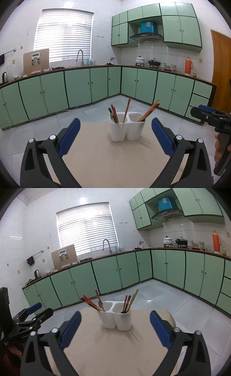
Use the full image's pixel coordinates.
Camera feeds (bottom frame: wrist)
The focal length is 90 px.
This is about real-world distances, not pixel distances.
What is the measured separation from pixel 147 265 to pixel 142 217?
1.30 m

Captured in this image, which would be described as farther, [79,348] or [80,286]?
[80,286]

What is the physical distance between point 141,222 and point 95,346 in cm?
256.4

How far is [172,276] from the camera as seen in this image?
1.49 meters

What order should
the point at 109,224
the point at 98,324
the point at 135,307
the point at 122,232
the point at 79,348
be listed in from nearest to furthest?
the point at 79,348 < the point at 98,324 < the point at 135,307 < the point at 109,224 < the point at 122,232

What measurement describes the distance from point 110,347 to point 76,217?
2518 mm

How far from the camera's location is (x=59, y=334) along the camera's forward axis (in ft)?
0.22

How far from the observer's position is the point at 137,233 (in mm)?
2172

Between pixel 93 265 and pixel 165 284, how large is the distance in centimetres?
155.9

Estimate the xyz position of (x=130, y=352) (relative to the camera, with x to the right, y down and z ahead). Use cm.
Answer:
(5.9, 25.2, 26.6)

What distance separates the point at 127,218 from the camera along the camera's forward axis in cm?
193.0

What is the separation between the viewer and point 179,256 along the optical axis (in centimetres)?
116.5

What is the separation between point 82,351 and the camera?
0.963 ft

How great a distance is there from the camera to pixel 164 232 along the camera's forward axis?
67.20 inches

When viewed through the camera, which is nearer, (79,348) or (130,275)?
(79,348)

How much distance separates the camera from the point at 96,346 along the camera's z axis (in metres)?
0.32

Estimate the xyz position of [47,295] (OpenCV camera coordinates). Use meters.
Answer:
(-1.398, 0.197, 1.438)
